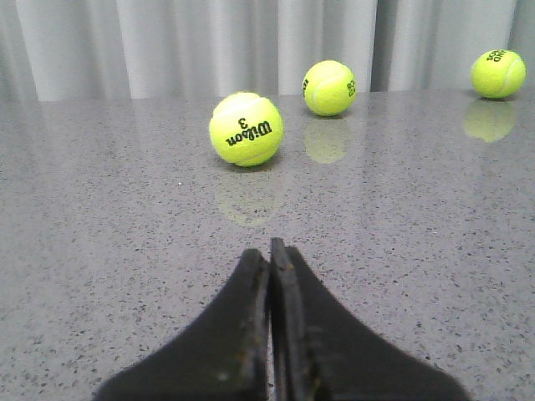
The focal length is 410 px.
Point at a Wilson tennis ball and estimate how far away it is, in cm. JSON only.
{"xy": [498, 71], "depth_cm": 54.3}
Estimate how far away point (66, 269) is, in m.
0.258
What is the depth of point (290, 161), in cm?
40.4
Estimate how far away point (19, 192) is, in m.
0.362
